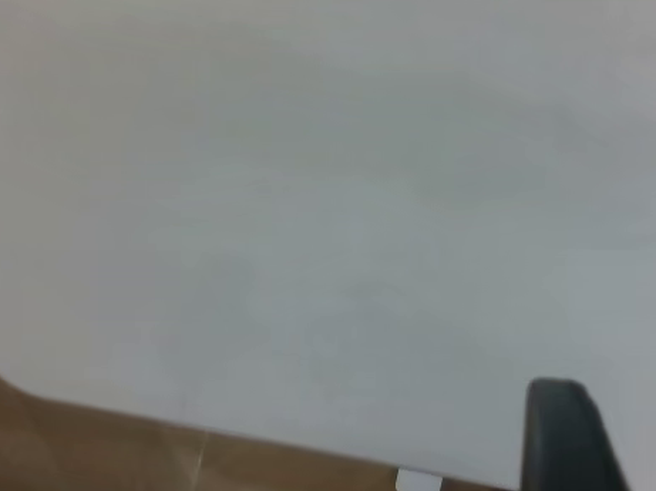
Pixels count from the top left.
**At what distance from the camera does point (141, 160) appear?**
Looks like 43.0 centimeters.

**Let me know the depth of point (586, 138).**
44.0 centimeters or so.

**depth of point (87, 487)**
It's 142.9 centimeters away.

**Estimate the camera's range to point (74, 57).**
Its depth is about 44.2 centimeters.

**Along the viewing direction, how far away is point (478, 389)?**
Roughly 40.6 centimeters from the viewpoint.

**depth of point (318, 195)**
It's 42.8 centimeters away.

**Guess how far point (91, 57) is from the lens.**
44.2 centimeters, roughly.

